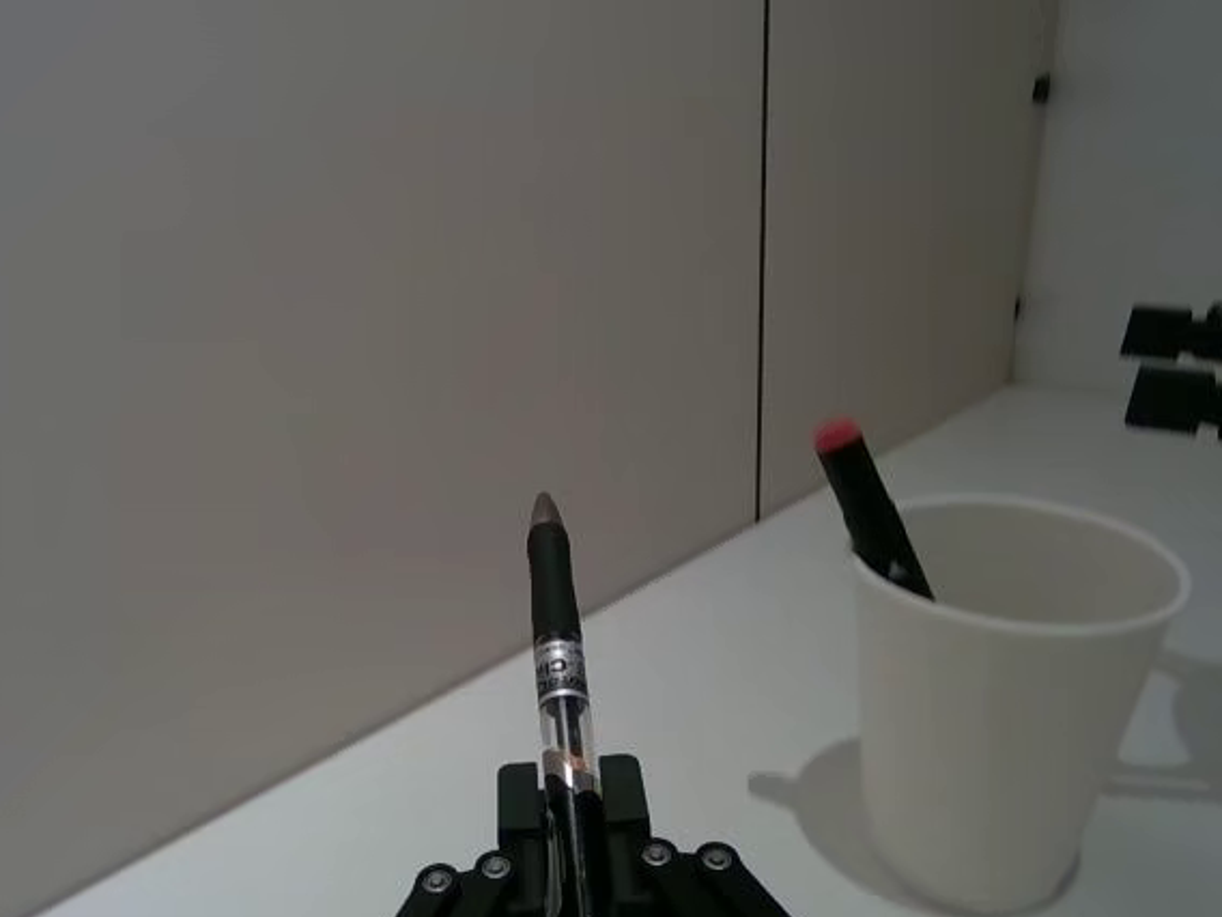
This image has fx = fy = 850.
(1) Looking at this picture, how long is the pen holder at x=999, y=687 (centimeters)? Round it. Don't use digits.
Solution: thirteen centimetres
